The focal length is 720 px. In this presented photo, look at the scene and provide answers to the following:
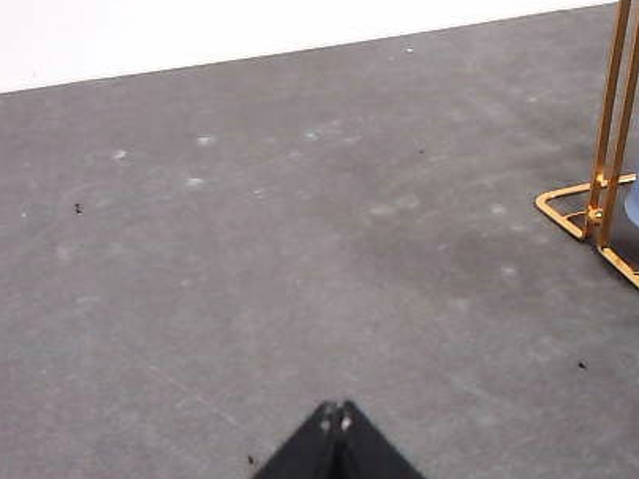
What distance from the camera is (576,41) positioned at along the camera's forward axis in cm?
68.5

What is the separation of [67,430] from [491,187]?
0.930ft

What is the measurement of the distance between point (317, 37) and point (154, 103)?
0.194m

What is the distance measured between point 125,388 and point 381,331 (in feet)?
0.387

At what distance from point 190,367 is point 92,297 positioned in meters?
0.084

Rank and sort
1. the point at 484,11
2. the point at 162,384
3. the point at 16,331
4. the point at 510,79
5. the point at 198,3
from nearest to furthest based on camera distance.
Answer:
the point at 162,384
the point at 16,331
the point at 510,79
the point at 198,3
the point at 484,11

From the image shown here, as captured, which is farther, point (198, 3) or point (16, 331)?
point (198, 3)

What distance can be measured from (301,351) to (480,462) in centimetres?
9.8

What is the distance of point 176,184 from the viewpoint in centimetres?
48.4

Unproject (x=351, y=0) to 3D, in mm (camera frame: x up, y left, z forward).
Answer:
(234, -32, 722)

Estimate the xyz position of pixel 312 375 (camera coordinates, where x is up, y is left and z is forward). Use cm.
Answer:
(-6.0, 0.3, 31.1)

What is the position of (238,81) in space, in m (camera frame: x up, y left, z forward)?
(0.142, 0.073, 0.658)

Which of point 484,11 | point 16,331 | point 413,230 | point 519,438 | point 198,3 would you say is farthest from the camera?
point 484,11

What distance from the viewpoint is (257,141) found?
0.536 meters

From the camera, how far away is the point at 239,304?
1.181ft

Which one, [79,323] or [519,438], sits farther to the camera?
[79,323]

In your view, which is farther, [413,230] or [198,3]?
[198,3]

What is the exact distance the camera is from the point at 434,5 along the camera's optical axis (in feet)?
2.456

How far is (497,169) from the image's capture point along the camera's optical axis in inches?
18.48

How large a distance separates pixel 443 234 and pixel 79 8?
42.9cm

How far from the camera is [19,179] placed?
0.506 m

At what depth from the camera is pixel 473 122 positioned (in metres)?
0.538

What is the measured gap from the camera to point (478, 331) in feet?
1.076
